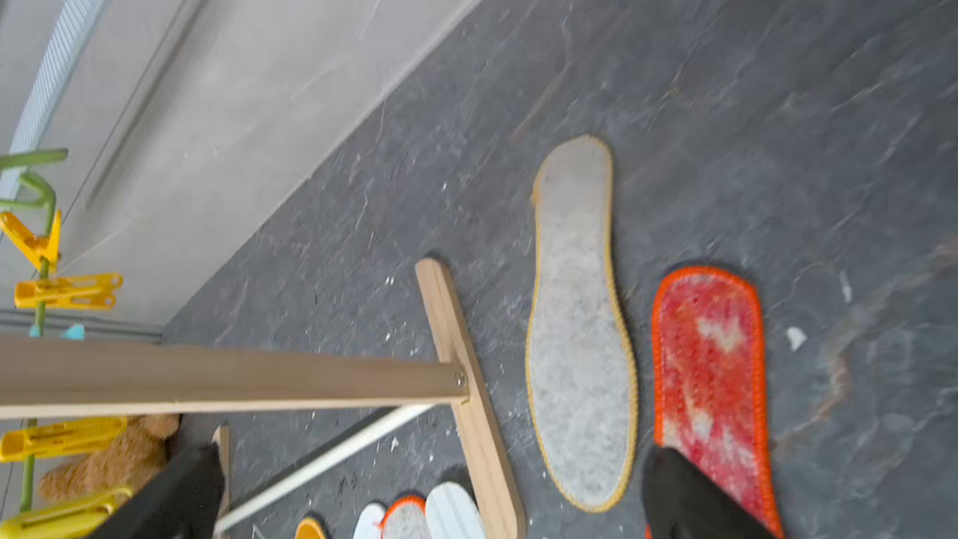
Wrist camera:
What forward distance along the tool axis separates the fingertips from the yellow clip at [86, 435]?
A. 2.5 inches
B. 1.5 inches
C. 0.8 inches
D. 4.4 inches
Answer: D
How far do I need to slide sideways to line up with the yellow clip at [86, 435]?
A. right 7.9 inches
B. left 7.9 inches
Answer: B
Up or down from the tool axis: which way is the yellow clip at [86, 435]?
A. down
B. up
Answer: A
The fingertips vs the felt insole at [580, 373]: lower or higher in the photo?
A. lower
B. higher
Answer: A
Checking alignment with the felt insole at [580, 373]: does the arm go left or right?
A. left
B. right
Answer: B
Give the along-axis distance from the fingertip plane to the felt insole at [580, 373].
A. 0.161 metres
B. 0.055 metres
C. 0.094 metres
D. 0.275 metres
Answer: A
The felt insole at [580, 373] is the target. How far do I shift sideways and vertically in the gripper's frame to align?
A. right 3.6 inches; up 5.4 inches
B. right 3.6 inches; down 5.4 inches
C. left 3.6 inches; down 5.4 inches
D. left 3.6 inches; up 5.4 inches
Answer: B
